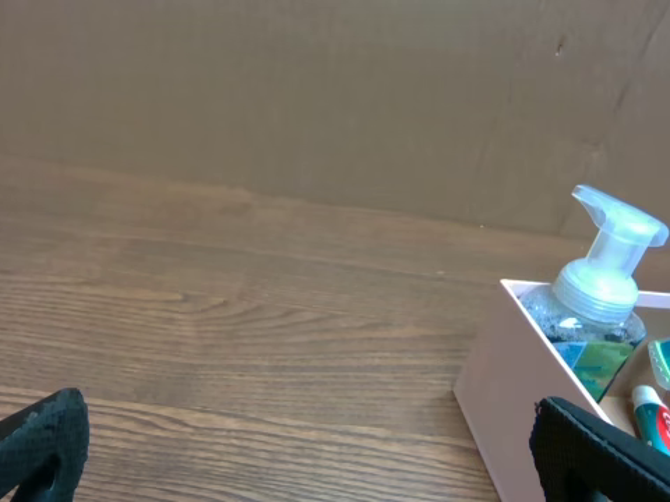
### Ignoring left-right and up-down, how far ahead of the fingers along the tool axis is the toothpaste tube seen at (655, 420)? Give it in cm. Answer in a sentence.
The approach-axis offset between the TCP and the toothpaste tube seen at (655, 420) is 16 centimeters.

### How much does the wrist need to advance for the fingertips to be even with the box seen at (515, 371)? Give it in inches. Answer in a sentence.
Along the tool axis, the box seen at (515, 371) sits beyond the tool tip by 6 inches.

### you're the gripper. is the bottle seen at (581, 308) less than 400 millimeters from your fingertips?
Yes

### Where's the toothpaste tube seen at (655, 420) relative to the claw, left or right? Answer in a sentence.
To center on the toothpaste tube seen at (655, 420), the arm must translate right.

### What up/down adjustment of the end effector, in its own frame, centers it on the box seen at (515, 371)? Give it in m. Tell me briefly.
Shift 0.11 meters down.

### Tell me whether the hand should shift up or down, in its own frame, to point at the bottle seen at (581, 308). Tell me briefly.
It's down in the gripper's frame.

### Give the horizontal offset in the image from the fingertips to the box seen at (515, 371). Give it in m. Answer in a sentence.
The side-to-side move that centers the gripper on the box seen at (515, 371) is 0.12 meters right.

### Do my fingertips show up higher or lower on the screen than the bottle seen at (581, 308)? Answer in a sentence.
In the image, the fingertips appear lower than the bottle seen at (581, 308).

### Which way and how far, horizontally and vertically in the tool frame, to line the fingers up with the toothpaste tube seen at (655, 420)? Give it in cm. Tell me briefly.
The gripper should go 24 centimeters right and 17 centimeters down.

